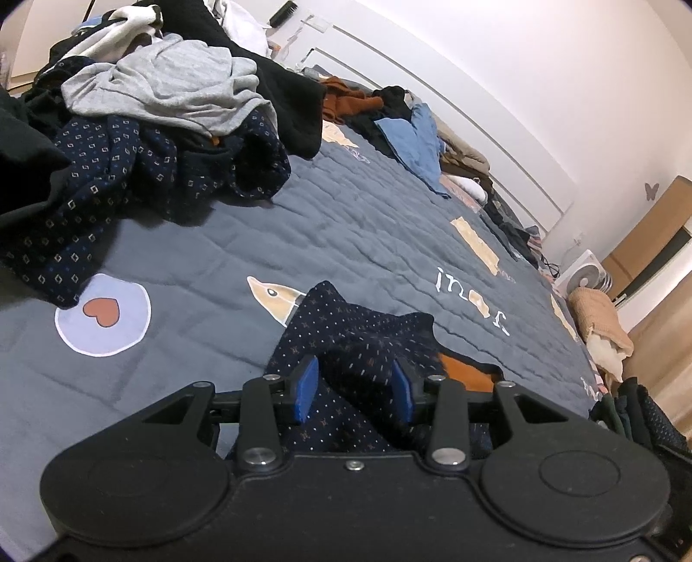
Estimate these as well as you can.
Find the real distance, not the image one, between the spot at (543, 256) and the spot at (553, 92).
106.7 centimeters
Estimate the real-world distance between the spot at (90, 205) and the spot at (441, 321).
41.3 centimeters
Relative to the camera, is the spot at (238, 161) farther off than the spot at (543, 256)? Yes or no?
no
